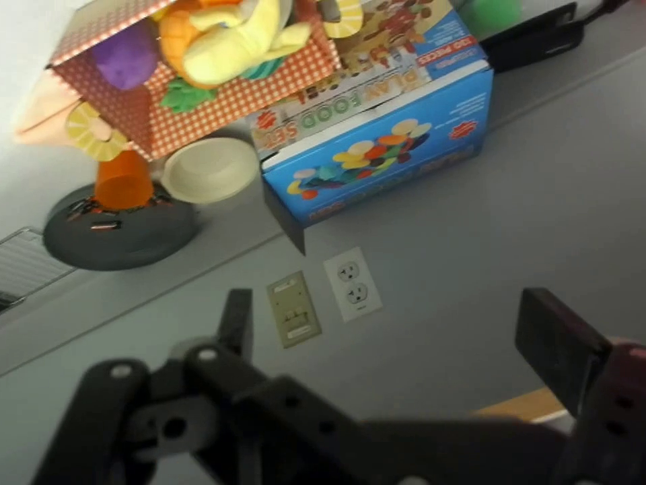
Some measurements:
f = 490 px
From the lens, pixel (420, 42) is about 60 centimetres away.
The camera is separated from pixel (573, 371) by 13 centimetres.
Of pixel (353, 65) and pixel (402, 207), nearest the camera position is pixel (353, 65).
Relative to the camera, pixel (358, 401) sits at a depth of 74 centimetres.
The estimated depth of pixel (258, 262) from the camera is 87 centimetres.
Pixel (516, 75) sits 79 centimetres from the camera.
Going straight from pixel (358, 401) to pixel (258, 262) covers 29 centimetres.
